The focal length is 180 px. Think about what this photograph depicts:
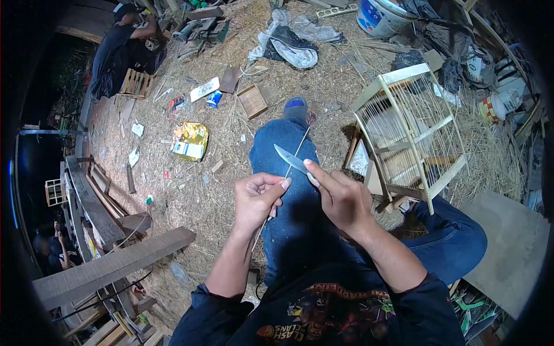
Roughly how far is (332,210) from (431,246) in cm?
34.2

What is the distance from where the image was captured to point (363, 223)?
283 millimetres

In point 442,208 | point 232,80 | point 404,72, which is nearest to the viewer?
point 404,72

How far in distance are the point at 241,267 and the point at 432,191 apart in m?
0.464

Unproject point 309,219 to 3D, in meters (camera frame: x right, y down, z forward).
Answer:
(0.052, 0.083, 0.350)

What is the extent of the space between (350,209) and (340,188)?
0.136 feet

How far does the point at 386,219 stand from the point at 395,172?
335 mm

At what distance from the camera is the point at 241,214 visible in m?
0.299

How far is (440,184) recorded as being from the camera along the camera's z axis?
12.07 inches

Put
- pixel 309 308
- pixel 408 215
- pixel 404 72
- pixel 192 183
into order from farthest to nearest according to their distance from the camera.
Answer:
pixel 192 183 > pixel 408 215 > pixel 404 72 > pixel 309 308

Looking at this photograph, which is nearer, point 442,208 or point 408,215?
point 442,208

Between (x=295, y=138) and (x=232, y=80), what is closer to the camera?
(x=295, y=138)

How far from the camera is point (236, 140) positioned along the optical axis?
885 millimetres

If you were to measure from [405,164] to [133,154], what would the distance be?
1.812 m

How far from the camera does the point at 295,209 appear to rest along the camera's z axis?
1.132 feet

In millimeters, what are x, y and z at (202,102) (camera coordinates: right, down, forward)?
(-491, -456, 923)

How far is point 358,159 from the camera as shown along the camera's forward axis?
580 millimetres

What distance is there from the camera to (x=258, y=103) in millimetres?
842

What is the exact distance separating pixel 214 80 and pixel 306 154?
2.846 feet

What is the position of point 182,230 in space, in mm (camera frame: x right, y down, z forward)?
(-584, 304, 877)

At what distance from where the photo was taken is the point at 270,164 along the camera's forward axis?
32.9cm

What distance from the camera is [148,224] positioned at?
101.6 cm
